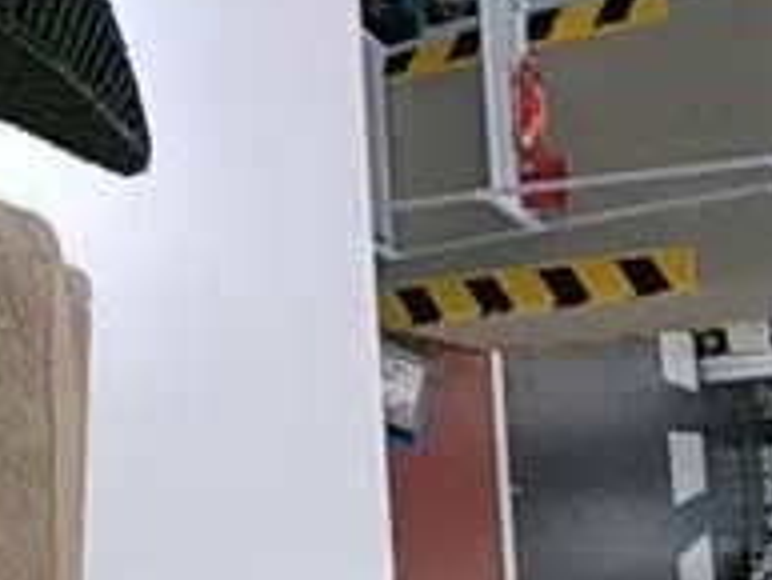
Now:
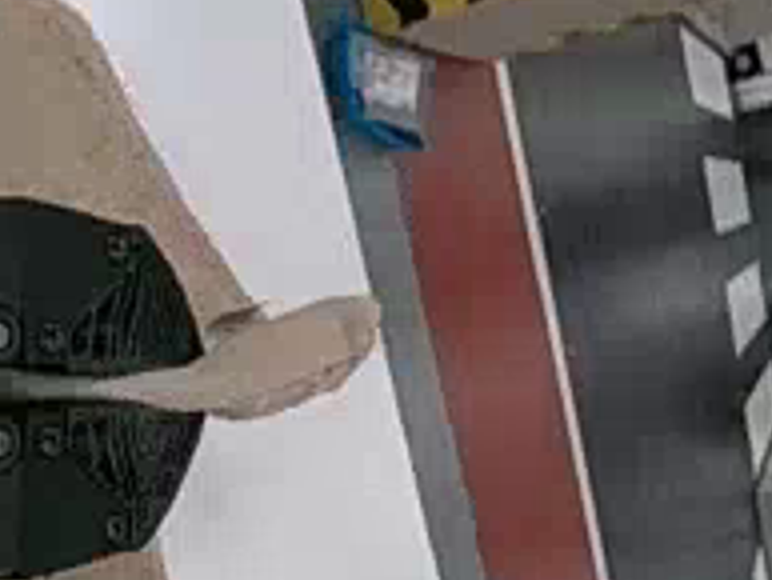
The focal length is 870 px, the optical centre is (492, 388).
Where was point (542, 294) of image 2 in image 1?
[505, 574]
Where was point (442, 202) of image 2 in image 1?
[421, 483]
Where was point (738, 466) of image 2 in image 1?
out of view
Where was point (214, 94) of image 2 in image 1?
out of view
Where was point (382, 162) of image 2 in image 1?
hidden
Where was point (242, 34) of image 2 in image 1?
out of view
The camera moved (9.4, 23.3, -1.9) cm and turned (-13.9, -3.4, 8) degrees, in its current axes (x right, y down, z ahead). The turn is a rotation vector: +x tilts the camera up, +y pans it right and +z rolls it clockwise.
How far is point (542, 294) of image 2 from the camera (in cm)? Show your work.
Same point in image 1: (505, 574)
Lens distortion: small
With the camera's turn undone = (505, 574) rotated by (13.9, 3.4, -8) degrees = (567, 354)
Disparity in y = 354 − 294 = 60 px
Pixels from centre = 354 − 388 = -34 px
Depth = (focal length × move down − pixels from centre × move ahead) / disparity = (870 × 23.3 − (-34) × (-1.9)) / 60 = (20271 − 64.6) / 60 = 20206.4 / 60 = 336.8 cm
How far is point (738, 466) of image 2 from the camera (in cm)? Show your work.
Same point in image 1: out of view, so can't triangulate
Depth by eye ≈ 619.9 cm
